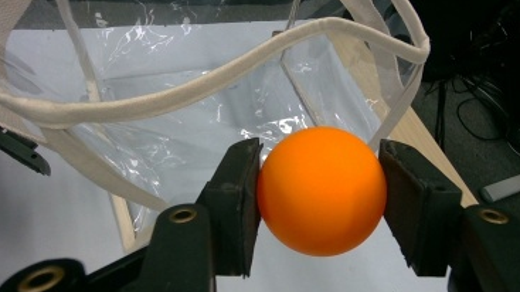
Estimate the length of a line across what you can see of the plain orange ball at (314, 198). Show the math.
Real size: about 3.8 cm
Edge pixels: (276, 237), (366, 146)
Size in the image = sqrt((366 - 276)^2 + (237 - 146)^2) = 128 px
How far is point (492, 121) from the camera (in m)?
1.572
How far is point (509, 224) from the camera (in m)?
0.063
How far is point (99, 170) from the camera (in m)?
0.142
